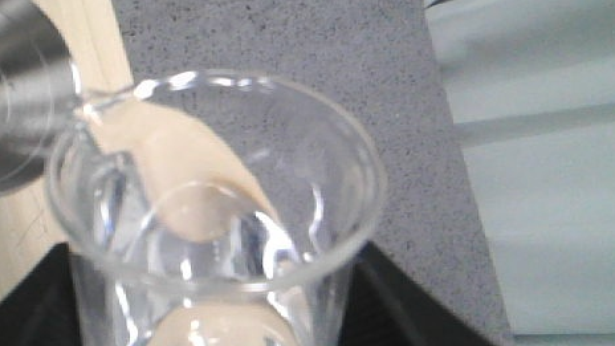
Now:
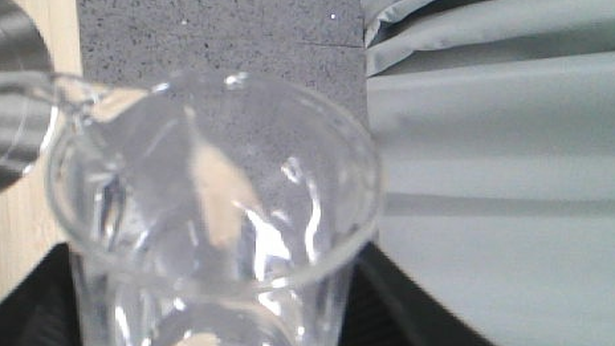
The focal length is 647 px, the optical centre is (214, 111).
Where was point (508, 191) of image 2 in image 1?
[598, 97]
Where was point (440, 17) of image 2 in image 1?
out of view
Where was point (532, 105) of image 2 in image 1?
[608, 1]
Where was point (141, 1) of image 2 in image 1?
out of view
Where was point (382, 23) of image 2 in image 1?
out of view
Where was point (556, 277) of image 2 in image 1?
out of view
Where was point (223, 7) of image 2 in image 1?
out of view
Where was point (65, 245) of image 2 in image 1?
on the gripper
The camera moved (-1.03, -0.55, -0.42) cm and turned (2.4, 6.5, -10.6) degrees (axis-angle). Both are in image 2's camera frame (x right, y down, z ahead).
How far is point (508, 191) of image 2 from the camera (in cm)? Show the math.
Match in image 1: (598, 97)
Lens distortion: small
With the camera's turn undone = (598, 97) rotated by (-2.4, -6.5, 10.6) degrees = (500, 184)
Parallax in x = 500 − 508 = -8 px, too small to triangulate
Depth by eye ≈ 53.3 cm
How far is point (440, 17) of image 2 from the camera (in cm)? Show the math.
Match in image 1: out of view, so can't triangulate
Depth by eye ≈ 53.1 cm
